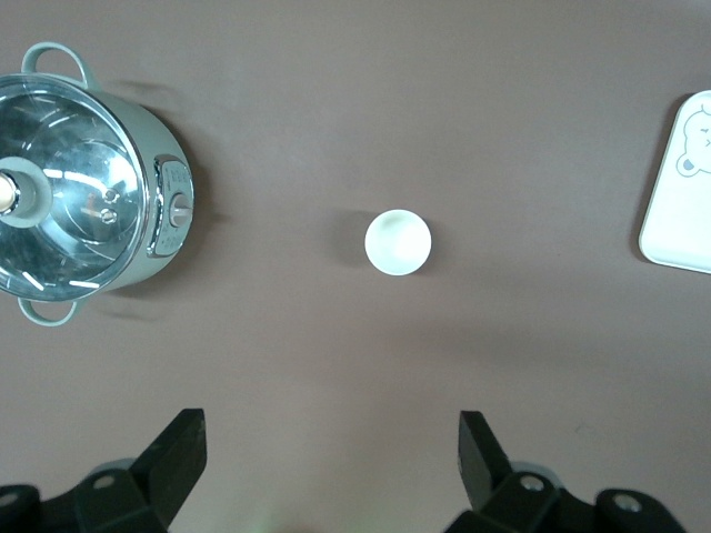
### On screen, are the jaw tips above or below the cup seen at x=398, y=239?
below

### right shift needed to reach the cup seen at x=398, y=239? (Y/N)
Y

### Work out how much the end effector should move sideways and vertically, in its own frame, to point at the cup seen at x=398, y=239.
right: 0.056 m, up: 0.069 m

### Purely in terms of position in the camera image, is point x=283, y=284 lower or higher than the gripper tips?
higher

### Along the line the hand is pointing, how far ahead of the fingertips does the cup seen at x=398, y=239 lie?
0.357 m

